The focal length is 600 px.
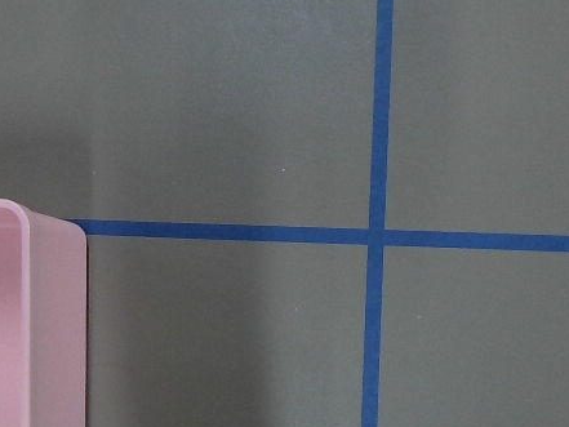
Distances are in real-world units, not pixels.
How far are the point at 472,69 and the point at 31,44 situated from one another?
0.290 metres

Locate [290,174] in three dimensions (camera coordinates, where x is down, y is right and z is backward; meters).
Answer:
(-0.025, 0.004, -0.386)

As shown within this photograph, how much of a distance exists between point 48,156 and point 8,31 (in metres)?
0.091

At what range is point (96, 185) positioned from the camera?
0.390 m

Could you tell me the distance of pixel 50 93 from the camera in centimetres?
39.4

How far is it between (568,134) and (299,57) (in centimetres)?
17.3

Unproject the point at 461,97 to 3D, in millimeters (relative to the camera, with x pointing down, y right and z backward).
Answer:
(-73, 111, -385)

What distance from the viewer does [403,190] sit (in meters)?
0.384

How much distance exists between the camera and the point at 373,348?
0.381 metres

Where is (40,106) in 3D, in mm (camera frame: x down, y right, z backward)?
(-72, -164, -394)

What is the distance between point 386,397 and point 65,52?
309mm

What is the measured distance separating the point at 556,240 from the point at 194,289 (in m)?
0.229

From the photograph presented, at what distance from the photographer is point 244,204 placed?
38.7 cm

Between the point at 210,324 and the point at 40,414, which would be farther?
the point at 210,324

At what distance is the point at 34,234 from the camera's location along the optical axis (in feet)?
0.961

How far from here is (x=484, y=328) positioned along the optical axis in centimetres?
37.9

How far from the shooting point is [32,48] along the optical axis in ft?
1.298

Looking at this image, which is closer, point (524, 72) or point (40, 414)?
point (40, 414)

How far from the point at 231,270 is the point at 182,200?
0.056 m

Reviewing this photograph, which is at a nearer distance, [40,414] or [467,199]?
[40,414]

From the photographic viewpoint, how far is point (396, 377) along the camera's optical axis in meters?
0.380
